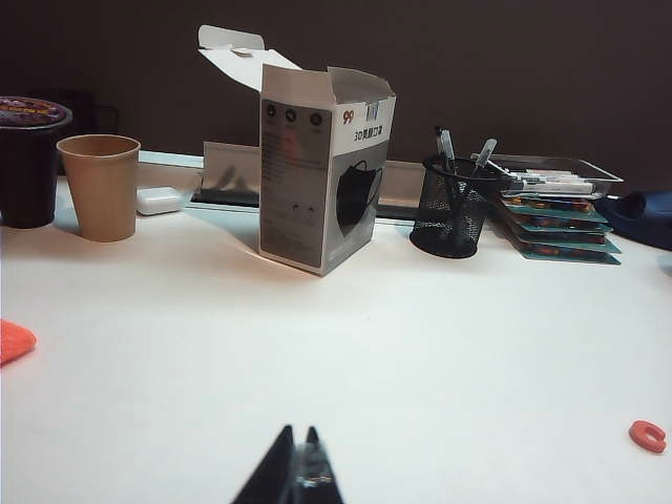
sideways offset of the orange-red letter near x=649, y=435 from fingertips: right: 224 mm
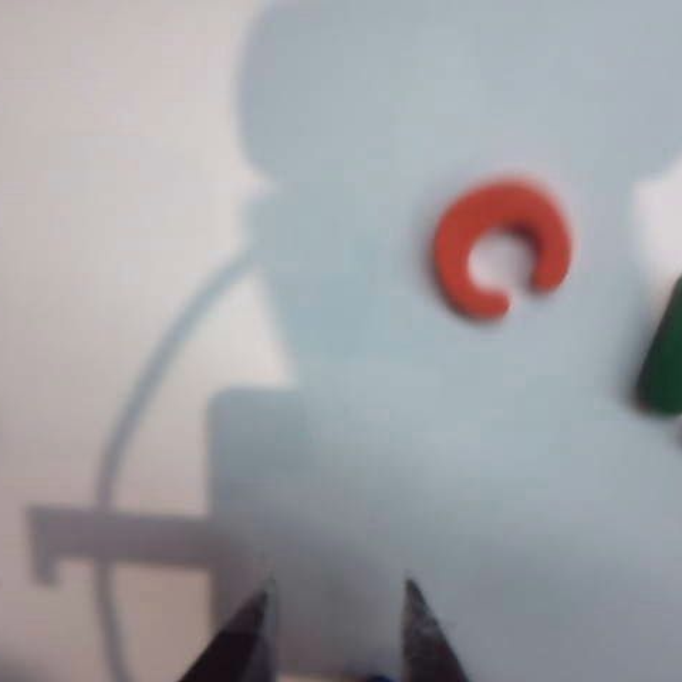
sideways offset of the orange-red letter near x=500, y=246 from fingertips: right: 26 mm
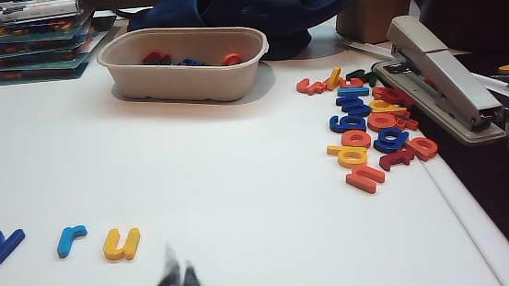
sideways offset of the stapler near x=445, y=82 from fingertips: right: 202 mm
